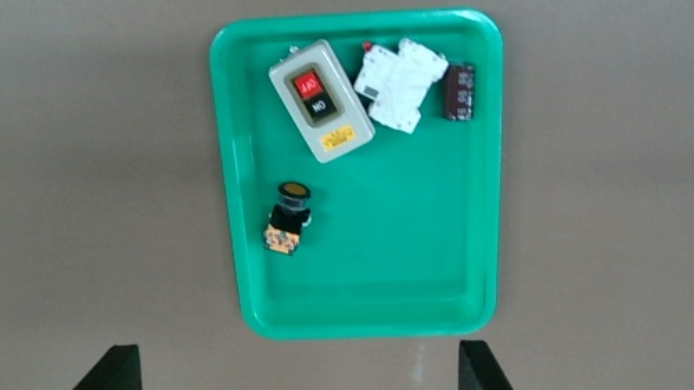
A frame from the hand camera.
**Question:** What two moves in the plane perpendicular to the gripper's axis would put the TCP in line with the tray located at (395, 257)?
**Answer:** 7.1cm to the right and 8.7cm down

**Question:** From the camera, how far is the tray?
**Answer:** 56.7cm

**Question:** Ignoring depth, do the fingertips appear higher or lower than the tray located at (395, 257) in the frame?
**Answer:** lower

